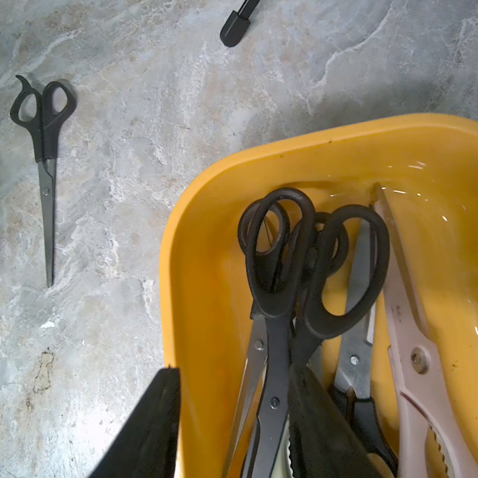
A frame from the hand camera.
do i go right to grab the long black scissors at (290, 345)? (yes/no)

Yes

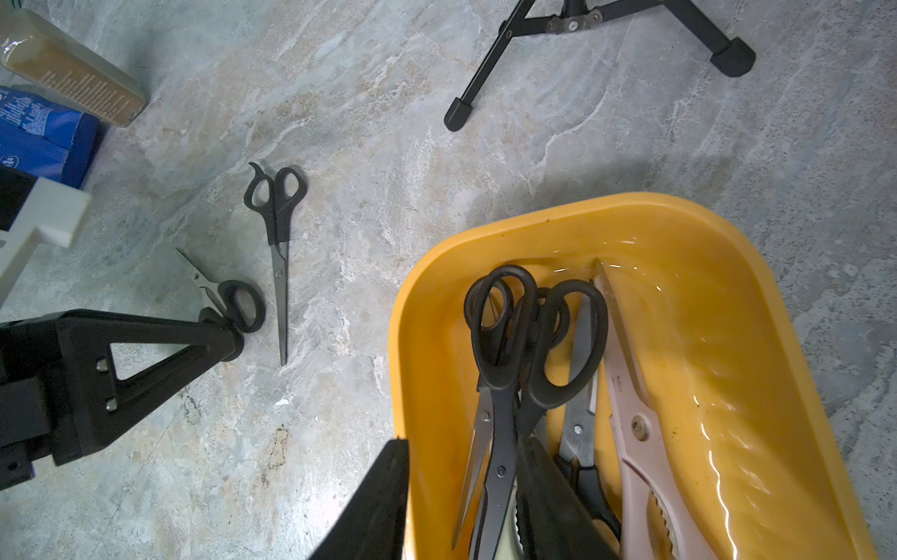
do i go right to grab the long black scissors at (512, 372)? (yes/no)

Yes

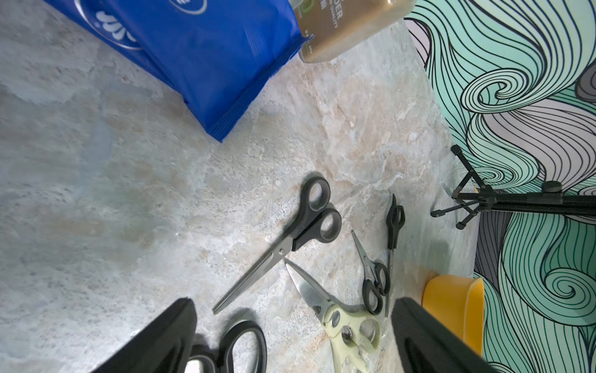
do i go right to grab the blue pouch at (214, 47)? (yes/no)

No

